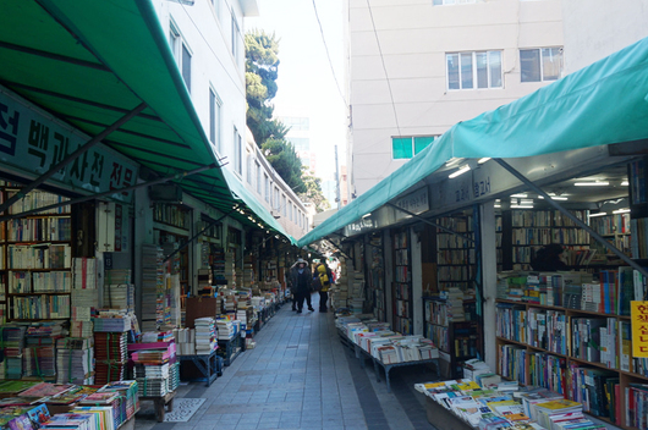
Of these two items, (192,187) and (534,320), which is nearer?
(534,320)

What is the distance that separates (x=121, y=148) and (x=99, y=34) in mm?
3369

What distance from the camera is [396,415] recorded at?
216 inches

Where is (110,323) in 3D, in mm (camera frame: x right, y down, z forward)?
(-2460, 1249, 5335)

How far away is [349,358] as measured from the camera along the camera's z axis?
9.04 meters

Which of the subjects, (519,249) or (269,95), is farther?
(269,95)

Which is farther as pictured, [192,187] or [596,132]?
[192,187]

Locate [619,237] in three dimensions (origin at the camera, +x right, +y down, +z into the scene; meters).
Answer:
(4.45, 0.36, 7.44)

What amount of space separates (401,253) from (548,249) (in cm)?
317

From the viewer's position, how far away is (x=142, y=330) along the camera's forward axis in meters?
6.54

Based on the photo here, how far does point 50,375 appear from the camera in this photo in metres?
5.10

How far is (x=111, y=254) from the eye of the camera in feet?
19.2

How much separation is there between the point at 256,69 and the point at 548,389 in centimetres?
2769

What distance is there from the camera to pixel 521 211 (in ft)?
27.3

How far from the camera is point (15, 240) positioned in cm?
569

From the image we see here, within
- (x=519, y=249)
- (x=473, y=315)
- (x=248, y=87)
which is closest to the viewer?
(x=473, y=315)

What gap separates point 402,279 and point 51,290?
596 centimetres

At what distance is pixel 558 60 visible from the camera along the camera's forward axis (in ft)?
55.8

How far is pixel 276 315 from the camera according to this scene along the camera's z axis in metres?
17.4

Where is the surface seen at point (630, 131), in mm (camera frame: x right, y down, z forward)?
(1250, -338, 2039)

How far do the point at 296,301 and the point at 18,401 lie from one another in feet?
47.8

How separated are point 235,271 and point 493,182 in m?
10.1

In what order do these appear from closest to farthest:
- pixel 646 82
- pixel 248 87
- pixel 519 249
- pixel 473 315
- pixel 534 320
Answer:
pixel 646 82 < pixel 534 320 < pixel 473 315 < pixel 519 249 < pixel 248 87
